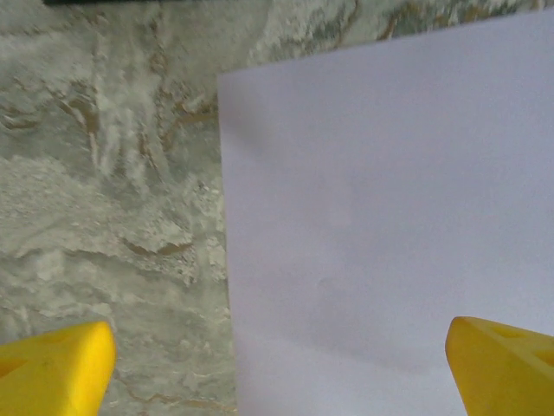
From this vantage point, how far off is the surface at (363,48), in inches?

The depth is 4.9 inches.

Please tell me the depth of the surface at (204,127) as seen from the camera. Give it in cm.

Around 14.9 centimetres.

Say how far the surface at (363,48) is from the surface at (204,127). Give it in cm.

My estimate is 7.2 centimetres.

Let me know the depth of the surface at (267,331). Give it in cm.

Estimated at 14.2 centimetres.

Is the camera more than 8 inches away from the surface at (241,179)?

No

